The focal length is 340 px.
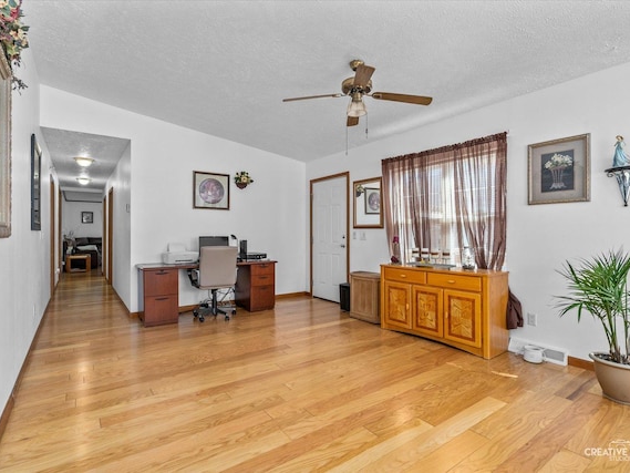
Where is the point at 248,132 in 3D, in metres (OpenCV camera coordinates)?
(-0.96, -1.51, 4.94)

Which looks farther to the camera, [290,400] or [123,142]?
[123,142]

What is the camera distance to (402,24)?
2.38 metres

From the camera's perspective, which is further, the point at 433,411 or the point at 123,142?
the point at 123,142

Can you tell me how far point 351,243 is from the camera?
5.32 metres

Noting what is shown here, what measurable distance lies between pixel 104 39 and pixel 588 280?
4.30 m

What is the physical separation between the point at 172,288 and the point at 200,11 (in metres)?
3.18

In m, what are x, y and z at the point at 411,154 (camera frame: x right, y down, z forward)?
(1.22, -1.03, 4.30)

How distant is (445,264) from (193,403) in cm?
294

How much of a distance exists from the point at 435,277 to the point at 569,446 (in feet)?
6.07

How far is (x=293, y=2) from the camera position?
7.42 feet

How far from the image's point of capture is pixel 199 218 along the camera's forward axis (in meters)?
5.17

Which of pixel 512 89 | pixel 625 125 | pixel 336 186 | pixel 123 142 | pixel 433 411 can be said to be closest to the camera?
pixel 433 411

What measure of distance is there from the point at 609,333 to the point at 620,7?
2.30m

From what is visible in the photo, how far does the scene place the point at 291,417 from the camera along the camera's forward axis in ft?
7.09

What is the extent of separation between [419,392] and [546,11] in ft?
8.83

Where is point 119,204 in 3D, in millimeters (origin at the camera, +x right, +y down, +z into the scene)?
(-3345, -547, 5815)

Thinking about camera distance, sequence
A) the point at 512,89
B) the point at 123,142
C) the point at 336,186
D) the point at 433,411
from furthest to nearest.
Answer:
the point at 336,186, the point at 123,142, the point at 512,89, the point at 433,411

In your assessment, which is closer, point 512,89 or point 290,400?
point 290,400

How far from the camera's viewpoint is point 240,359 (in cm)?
313

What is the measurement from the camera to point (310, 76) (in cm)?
320

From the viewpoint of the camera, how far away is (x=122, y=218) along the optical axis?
213 inches

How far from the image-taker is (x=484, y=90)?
3.26m
